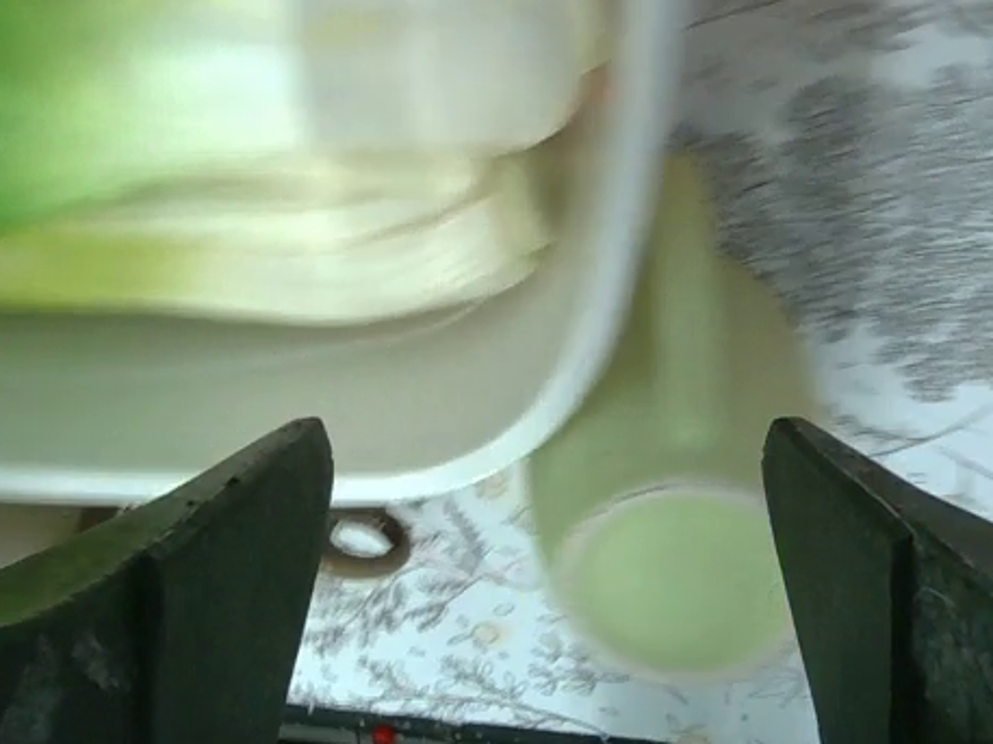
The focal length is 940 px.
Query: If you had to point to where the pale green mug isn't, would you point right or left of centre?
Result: Left.
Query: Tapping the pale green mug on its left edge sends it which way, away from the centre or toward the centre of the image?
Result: Away from the centre.
